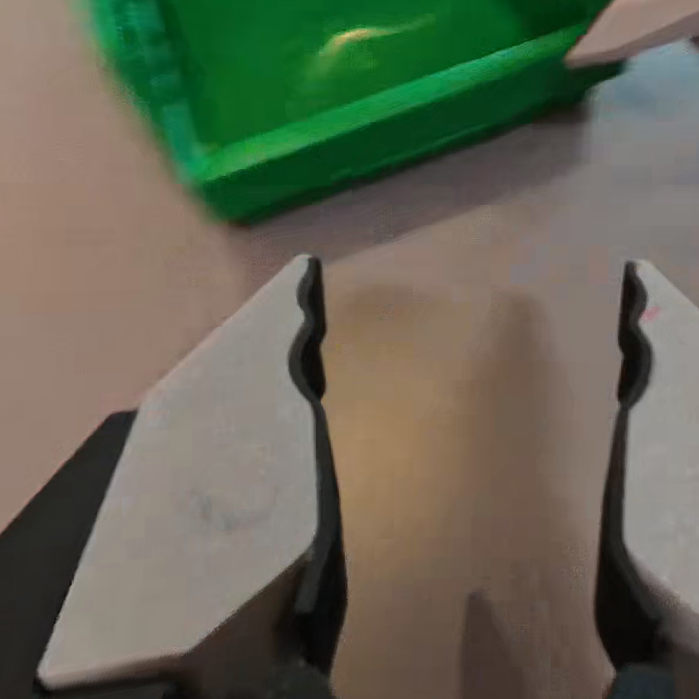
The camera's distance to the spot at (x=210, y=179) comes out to 10.8 in.
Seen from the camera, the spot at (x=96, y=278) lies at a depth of 13.1 in.
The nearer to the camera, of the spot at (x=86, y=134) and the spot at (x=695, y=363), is the spot at (x=695, y=363).
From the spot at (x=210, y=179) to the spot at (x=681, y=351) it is 8.5 in.
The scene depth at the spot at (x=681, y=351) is 3.7 in.
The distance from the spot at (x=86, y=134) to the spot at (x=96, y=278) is 4.2 in.
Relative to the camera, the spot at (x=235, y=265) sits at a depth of 12.5 in.
